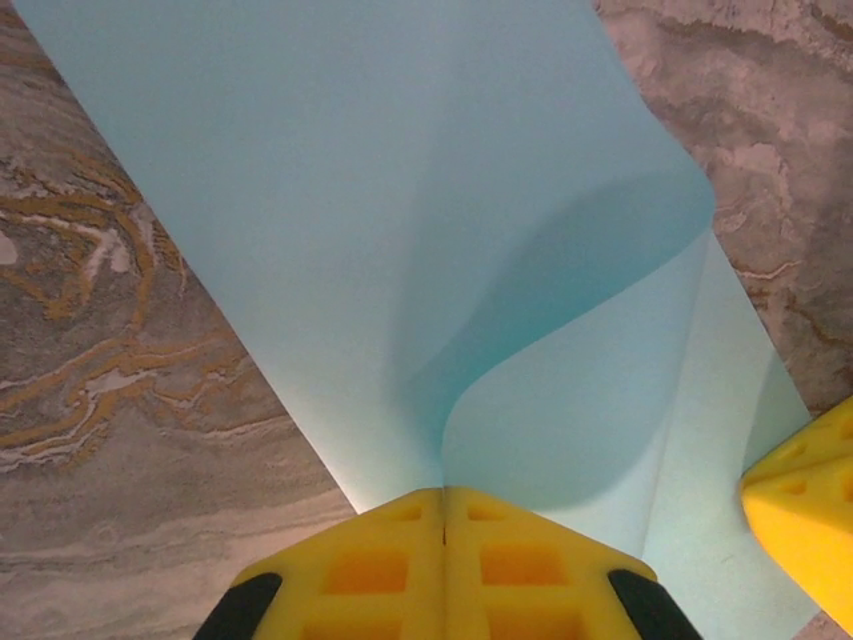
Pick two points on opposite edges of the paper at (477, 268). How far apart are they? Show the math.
Real size ≈ 10.0 cm
Endpoints: (283, 400), (670, 138)
Size in the image = √((670 - 283)² + (400 - 138)²) = 467 px
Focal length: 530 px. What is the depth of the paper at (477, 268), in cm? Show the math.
Depth = focal length · real size / size in the image = 530 · 10.0 / 467 = 11.3 cm
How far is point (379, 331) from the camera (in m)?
0.102
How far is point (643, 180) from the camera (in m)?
0.114
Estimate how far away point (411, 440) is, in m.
0.103
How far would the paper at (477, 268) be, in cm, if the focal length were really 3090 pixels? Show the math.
Depth = focal length · real size / size in the image = 3090 · 10.0 / 467 = 66.2 cm
